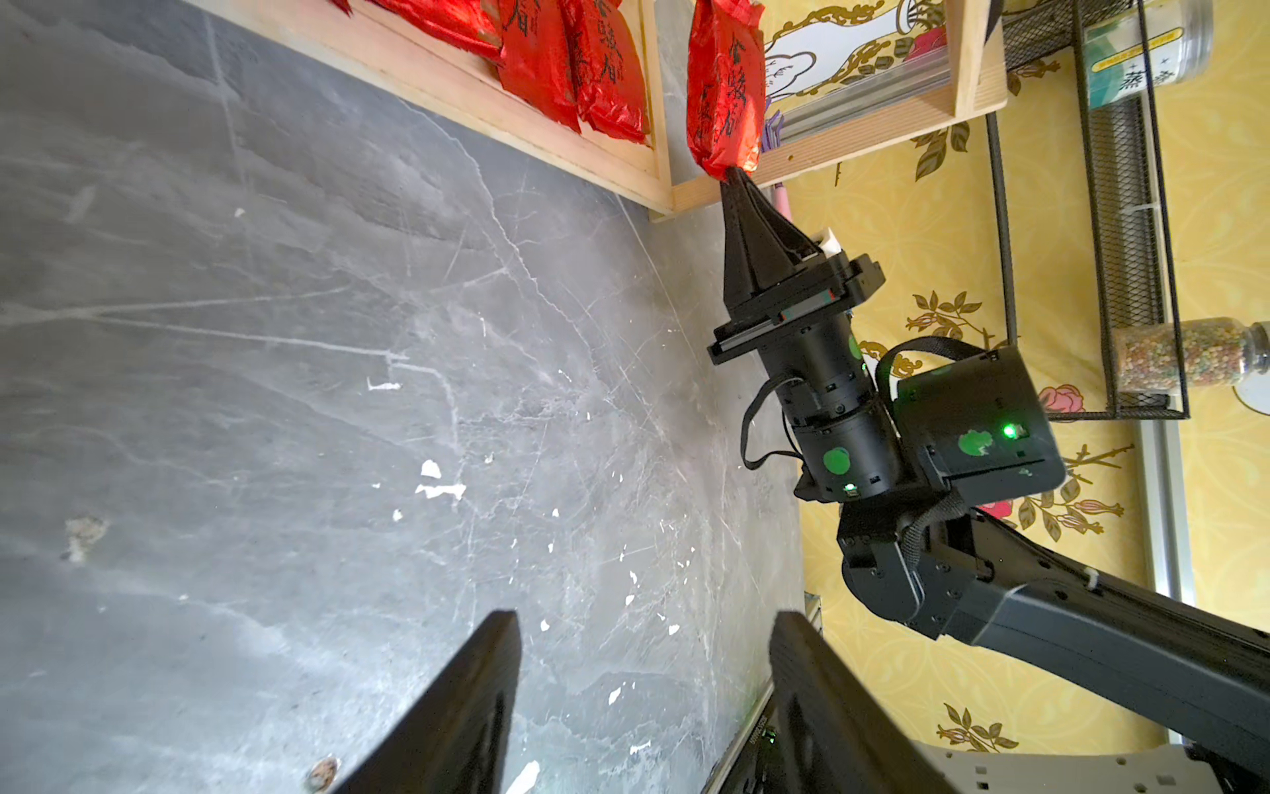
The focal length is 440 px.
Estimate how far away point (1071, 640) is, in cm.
23.9
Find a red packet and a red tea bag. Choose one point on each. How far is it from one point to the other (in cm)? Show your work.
Red packet: pixel (725, 42), depth ≈ 25.0 cm
Red tea bag: pixel (536, 73), depth ≈ 21.5 cm
Gap in the image plane ≈ 10.6 cm
Depth gap = 25.0 - 21.5 = 3.5 cm
Straight-line distance = √(gap in the image plane² + depth gap²) = √(10.6² + 3.5²) = 11.2 cm
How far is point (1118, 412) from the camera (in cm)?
46.1
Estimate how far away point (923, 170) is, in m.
0.670
